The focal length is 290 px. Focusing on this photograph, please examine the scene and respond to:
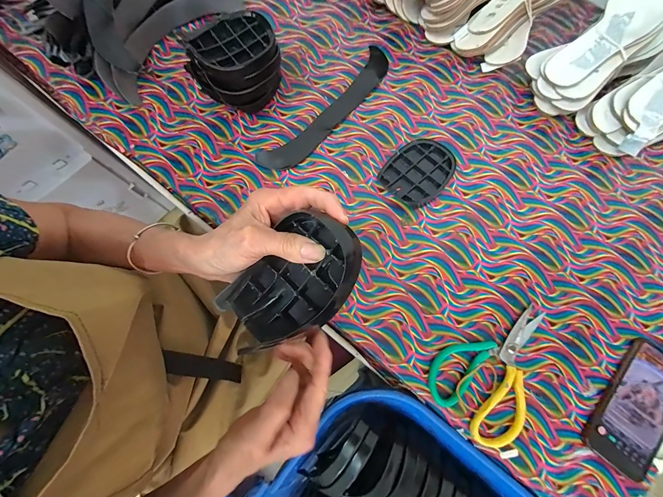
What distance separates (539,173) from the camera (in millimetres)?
450

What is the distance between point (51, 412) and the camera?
0.20m

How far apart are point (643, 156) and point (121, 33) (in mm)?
851

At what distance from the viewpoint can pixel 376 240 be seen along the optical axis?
1.360 ft

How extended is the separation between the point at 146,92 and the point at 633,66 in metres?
0.79

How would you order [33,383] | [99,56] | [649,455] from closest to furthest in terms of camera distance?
[33,383], [649,455], [99,56]

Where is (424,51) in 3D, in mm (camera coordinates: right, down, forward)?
(164, -349, 504)

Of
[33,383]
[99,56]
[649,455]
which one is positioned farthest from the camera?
[99,56]

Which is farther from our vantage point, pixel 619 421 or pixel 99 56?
pixel 99 56

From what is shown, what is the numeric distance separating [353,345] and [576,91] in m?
0.52

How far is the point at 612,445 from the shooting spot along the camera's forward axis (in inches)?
13.80

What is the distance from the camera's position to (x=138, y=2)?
0.45 m

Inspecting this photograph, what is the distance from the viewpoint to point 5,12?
49.4 centimetres

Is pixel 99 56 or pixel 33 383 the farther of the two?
pixel 99 56

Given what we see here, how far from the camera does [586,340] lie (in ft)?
1.28

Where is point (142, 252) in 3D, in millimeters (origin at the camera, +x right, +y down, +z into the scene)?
(-196, 4, 296)

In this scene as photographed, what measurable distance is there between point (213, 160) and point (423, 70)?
38.6 cm

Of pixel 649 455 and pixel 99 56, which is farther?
pixel 99 56

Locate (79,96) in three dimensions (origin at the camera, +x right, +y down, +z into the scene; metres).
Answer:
(-0.410, -0.247, 0.465)

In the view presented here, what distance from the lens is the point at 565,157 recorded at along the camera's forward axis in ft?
1.51

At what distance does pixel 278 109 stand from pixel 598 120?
508 mm

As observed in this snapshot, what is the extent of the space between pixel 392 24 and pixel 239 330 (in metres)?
0.60

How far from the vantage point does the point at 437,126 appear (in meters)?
0.47
